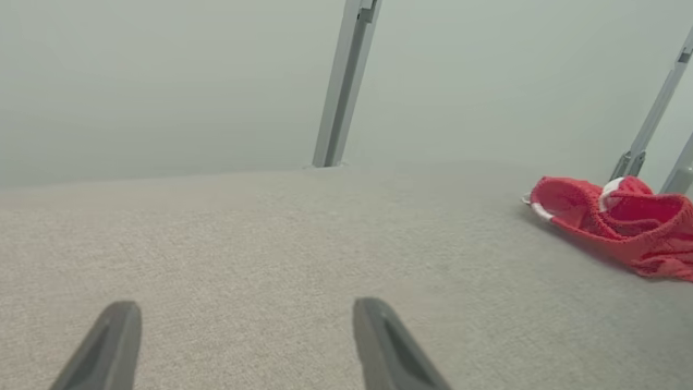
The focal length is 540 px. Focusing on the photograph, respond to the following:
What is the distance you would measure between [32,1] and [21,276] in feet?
1.435

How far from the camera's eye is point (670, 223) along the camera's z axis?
0.442m

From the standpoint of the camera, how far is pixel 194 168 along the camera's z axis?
31.22 inches

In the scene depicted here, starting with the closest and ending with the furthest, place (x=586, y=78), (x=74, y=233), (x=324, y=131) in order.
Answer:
1. (x=74, y=233)
2. (x=324, y=131)
3. (x=586, y=78)

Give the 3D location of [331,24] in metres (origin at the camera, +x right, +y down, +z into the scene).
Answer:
(-0.025, -0.251, 0.835)

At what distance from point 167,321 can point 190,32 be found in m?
0.536

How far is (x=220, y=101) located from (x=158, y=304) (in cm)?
54.7

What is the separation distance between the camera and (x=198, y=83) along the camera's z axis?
74.0cm

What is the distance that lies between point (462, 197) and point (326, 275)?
0.779 feet

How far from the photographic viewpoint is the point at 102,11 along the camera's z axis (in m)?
0.622

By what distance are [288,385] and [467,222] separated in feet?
0.875

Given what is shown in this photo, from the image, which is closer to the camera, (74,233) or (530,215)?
(74,233)

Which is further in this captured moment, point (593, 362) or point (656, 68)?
point (656, 68)

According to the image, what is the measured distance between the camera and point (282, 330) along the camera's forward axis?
27.4 centimetres

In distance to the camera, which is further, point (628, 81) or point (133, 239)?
point (628, 81)

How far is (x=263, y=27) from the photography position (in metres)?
0.767

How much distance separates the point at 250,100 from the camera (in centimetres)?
80.4

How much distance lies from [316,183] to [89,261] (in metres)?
0.233

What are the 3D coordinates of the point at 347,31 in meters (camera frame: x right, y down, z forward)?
(-0.003, -0.250, 0.869)

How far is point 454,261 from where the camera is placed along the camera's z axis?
39.1cm

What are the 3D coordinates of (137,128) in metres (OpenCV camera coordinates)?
(-0.283, -0.091, 0.712)

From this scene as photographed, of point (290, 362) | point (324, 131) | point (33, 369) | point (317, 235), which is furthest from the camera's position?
point (324, 131)

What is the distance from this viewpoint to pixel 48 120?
2.077 ft
